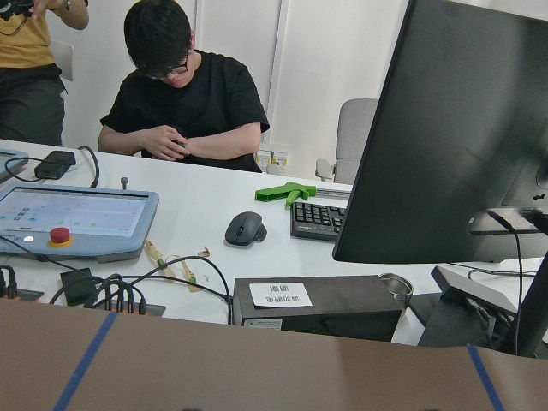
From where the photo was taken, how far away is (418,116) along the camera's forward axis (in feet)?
1.386

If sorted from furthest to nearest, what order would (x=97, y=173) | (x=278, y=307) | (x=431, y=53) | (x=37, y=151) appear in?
(x=37, y=151) > (x=97, y=173) > (x=278, y=307) > (x=431, y=53)

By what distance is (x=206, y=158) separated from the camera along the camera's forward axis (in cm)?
129.5

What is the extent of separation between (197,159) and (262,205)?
0.469 metres

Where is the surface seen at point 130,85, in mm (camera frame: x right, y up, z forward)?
(-483, 398, 1324)

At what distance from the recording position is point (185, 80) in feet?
4.184

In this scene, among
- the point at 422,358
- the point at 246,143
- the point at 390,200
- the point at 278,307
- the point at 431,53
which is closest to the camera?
the point at 431,53

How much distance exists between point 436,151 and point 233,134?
0.918 meters

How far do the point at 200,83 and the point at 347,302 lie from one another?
0.992 metres

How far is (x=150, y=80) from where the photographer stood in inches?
51.44

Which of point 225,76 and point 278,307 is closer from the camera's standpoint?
point 278,307

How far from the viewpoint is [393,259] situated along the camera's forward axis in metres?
0.530

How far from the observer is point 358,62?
214.1cm

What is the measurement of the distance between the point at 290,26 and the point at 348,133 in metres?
0.782

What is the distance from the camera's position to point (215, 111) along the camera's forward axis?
131.5 centimetres

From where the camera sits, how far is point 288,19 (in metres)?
2.041

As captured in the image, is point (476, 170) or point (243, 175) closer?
point (476, 170)

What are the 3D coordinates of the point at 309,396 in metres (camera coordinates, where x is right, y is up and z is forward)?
(0.032, -0.179, 0.369)

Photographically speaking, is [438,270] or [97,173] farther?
[97,173]

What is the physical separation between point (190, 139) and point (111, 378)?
99.1 centimetres

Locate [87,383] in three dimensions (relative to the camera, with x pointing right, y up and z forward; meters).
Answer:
(-0.166, -0.159, 0.350)

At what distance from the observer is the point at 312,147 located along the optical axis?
2364mm

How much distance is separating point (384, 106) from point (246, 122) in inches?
37.06
